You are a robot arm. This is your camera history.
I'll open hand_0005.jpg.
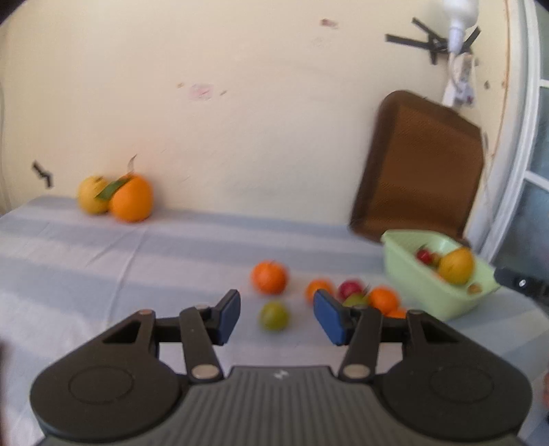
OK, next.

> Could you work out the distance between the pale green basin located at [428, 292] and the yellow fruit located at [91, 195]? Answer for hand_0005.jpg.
51.4 centimeters
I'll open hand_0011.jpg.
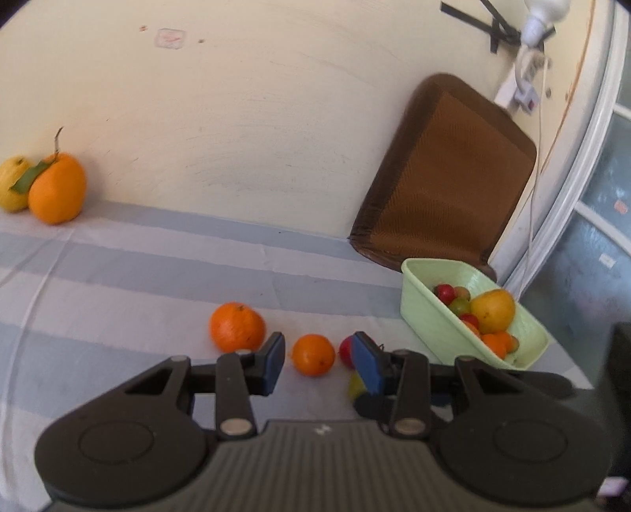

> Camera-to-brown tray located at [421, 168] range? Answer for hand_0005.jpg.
47.7 centimeters
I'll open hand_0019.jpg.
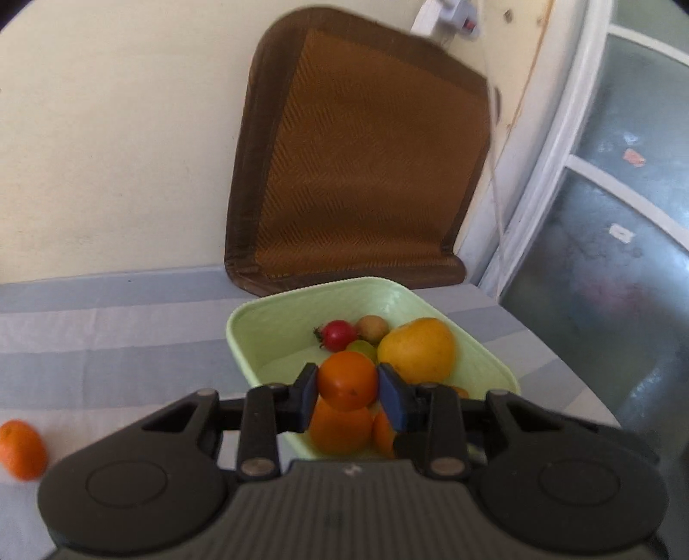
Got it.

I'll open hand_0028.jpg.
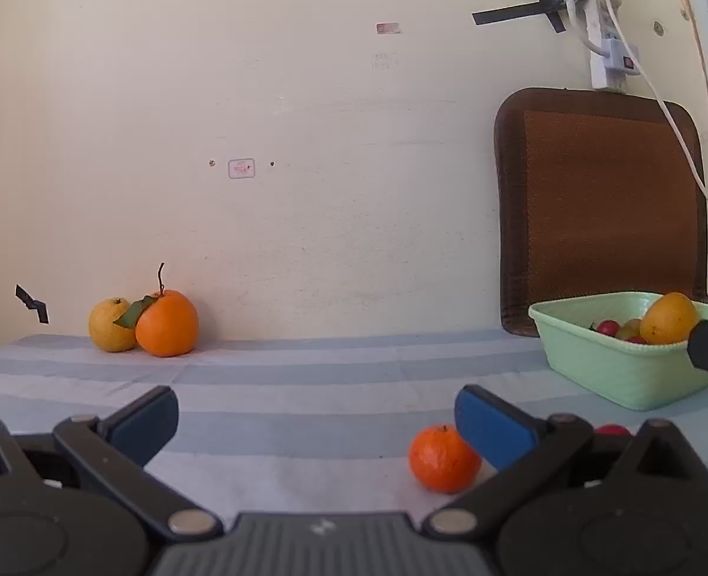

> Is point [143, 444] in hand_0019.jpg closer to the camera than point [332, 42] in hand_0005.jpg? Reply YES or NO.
YES
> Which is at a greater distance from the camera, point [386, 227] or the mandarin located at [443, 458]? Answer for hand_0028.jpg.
point [386, 227]
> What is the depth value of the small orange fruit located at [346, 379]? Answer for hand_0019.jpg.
14.4 centimeters
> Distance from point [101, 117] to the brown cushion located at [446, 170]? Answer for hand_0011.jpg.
50.8 centimeters
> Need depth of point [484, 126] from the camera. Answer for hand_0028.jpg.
52.5 centimeters
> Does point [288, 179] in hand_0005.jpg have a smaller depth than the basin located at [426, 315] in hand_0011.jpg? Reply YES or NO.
NO
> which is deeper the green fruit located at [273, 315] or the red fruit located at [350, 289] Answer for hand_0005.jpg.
the red fruit
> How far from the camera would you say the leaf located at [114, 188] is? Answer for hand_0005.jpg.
33.8 centimeters
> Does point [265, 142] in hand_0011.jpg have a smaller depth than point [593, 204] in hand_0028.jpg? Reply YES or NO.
YES
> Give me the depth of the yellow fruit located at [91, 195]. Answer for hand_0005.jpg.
33.4 centimeters
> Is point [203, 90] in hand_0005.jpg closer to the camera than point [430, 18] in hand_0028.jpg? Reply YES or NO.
YES
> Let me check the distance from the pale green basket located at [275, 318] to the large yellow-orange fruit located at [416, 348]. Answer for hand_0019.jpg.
10.7 centimeters
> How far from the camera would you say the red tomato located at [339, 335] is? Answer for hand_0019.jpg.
25.6 centimeters
